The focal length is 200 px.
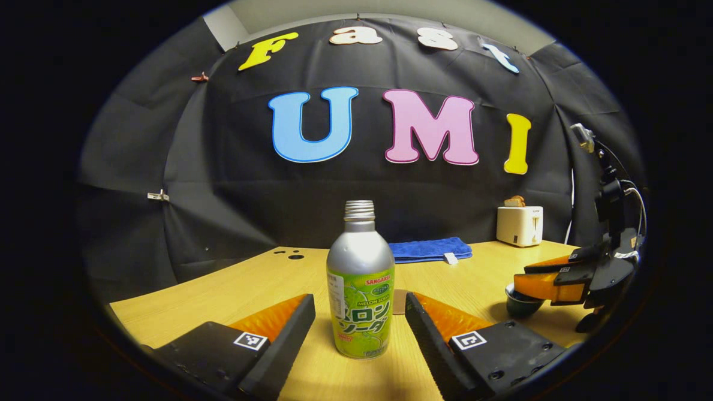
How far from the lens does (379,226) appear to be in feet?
2.096

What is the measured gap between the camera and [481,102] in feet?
1.860

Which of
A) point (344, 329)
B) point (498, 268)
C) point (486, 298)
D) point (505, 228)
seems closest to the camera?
point (344, 329)

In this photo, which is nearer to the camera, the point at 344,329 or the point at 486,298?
the point at 344,329

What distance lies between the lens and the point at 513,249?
1.616ft

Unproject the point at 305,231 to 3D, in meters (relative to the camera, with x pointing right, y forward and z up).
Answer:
(-0.178, 0.642, -0.122)

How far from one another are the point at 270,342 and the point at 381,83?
0.779 m

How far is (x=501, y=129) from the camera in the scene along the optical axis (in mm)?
571

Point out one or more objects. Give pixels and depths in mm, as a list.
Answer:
- soda bottle (360, 282): 140 mm

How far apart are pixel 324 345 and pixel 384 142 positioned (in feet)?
2.020

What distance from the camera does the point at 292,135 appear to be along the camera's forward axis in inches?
23.74

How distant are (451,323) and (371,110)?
66.9cm

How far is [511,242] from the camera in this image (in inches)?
21.02

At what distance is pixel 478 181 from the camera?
0.607m

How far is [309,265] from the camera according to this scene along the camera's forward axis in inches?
19.65

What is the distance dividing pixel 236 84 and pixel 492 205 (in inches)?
49.02

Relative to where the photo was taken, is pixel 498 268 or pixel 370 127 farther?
pixel 370 127

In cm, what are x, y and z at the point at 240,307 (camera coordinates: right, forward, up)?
(-20.3, 23.6, -20.7)
